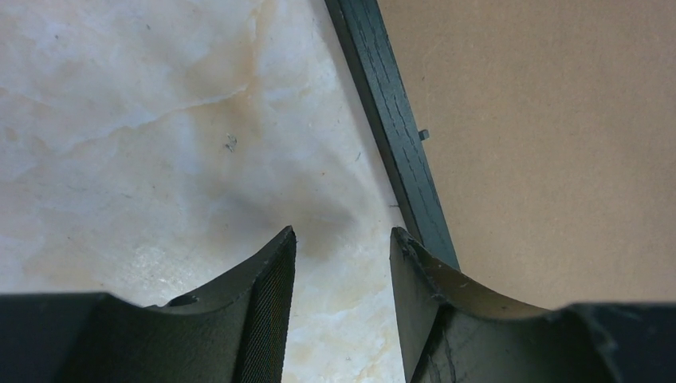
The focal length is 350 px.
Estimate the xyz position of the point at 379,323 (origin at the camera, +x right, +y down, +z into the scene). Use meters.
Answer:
(0.019, 0.072, 0.187)

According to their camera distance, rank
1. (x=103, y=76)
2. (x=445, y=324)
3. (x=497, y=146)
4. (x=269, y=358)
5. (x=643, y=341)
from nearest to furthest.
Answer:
1. (x=643, y=341)
2. (x=445, y=324)
3. (x=269, y=358)
4. (x=103, y=76)
5. (x=497, y=146)

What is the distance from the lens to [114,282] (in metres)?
0.142

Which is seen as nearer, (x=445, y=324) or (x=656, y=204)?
(x=445, y=324)

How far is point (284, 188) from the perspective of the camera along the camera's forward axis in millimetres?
153

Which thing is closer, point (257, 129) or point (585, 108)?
point (257, 129)

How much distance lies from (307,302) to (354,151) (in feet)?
0.256

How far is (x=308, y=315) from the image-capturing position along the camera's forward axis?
173 mm

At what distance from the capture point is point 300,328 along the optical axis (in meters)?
0.173

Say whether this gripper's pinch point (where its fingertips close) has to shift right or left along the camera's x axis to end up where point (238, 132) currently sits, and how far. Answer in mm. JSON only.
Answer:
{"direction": "left", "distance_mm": 43}

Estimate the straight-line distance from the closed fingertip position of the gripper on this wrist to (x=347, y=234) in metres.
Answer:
0.019

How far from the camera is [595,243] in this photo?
217 millimetres

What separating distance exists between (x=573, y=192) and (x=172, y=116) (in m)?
0.214

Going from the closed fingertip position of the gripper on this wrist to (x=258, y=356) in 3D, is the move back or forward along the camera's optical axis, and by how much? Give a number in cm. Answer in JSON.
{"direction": "back", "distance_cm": 6.7}

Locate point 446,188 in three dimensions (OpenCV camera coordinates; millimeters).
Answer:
(51, -1, 173)

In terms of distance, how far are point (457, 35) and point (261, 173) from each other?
108 mm

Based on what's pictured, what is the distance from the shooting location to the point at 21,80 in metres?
0.116

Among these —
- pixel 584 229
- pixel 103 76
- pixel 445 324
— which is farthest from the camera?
pixel 584 229

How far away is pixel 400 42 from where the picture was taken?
0.488 feet

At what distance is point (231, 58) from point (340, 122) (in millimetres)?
51

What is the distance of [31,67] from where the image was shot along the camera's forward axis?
0.116m

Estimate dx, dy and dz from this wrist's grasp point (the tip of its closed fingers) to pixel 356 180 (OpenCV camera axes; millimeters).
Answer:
(6, -24, 13)

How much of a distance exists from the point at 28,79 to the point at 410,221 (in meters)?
0.159

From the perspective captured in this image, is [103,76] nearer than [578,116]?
Yes

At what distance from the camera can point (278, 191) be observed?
6.01 inches

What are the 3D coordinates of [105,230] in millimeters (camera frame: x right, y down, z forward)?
(-95, 16, 136)

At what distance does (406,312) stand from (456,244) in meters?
0.090
